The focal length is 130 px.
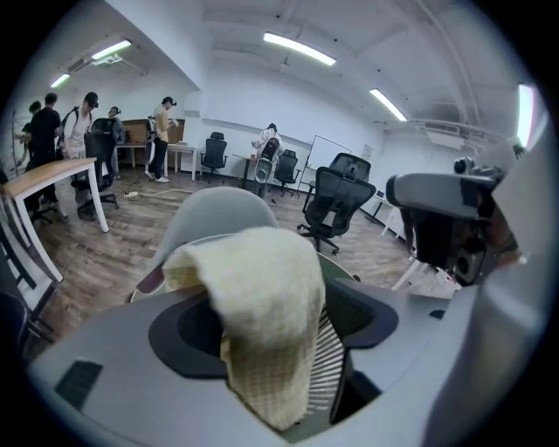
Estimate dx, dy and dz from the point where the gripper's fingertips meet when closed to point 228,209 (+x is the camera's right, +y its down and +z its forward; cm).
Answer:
(-16.1, -8.7, 28.0)

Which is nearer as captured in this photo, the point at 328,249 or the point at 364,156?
the point at 328,249

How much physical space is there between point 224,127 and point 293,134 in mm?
1664

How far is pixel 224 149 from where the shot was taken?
2.783 metres

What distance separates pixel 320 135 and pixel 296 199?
1.910 metres

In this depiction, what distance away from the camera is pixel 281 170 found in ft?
10.042

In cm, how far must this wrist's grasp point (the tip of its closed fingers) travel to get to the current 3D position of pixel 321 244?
159.1

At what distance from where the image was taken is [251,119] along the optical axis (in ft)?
8.497

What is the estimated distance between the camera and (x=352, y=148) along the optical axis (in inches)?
132.20

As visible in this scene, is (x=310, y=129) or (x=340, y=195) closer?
(x=340, y=195)

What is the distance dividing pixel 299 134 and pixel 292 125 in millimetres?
298

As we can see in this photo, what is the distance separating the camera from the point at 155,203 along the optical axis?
4.712 ft

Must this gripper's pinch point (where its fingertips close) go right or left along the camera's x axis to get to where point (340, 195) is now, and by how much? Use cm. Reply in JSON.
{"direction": "right", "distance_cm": 48.3}

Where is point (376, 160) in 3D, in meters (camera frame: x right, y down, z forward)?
(3.374, -2.092, 3.674)

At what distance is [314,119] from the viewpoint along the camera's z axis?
280.0cm

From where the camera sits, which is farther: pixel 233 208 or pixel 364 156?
pixel 364 156

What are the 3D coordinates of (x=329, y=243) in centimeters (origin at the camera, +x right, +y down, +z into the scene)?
(60.1, 26.1, 145.8)

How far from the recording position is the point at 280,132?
112.76 inches

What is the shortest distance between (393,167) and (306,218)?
4.101 m

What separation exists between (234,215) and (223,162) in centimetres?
306.3

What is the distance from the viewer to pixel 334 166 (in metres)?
0.879

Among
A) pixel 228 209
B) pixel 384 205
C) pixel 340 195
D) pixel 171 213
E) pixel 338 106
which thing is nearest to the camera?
pixel 228 209

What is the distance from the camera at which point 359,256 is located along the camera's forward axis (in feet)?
5.159

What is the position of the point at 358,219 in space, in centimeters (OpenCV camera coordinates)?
(202.2, -3.1, 299.9)

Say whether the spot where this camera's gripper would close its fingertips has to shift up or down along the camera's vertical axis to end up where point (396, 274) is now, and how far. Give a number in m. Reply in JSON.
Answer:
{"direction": "down", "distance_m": 0.695}

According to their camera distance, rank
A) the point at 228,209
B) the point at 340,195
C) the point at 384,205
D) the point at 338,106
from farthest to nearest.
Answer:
1. the point at 384,205
2. the point at 338,106
3. the point at 340,195
4. the point at 228,209

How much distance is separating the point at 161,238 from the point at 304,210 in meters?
1.501
